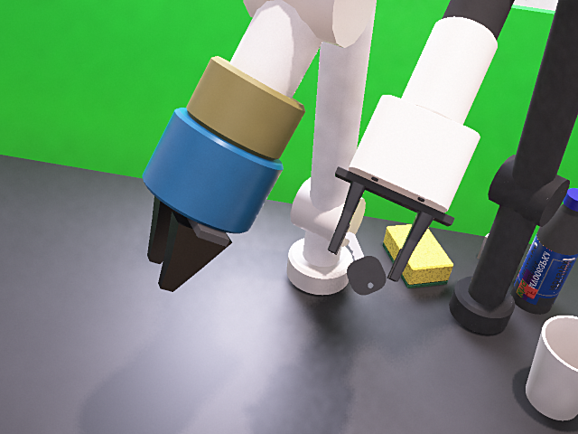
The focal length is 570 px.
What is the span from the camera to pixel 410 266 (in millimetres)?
721

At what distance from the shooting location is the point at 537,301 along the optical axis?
2.318 ft

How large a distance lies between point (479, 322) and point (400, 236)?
158mm

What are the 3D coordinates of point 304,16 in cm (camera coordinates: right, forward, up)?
(1.0, 35.4, 12.5)

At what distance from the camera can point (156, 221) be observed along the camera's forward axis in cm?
42.2

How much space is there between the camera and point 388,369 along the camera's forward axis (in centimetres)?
62.5

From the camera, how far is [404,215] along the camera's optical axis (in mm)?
1042

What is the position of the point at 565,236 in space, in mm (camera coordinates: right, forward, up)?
(321, 650, -22)

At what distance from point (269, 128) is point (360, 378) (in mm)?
350

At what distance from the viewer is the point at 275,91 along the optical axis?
1.178 ft

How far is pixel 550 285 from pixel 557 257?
44mm

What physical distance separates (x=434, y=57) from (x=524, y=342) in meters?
0.428

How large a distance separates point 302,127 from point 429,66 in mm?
587

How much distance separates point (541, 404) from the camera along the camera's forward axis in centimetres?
59.0

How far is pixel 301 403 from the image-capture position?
1.899ft

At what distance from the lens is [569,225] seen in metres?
0.647

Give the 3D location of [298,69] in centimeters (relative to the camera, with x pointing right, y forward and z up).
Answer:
(0.6, 37.1, 9.7)
